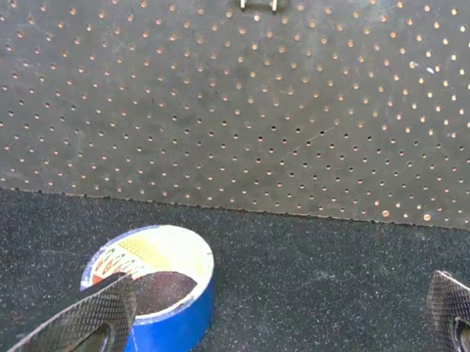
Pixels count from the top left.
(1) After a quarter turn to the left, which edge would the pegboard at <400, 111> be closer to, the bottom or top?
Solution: top
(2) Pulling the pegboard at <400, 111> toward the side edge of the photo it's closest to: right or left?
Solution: right
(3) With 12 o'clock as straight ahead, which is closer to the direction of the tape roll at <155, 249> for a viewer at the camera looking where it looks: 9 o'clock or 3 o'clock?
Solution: 9 o'clock
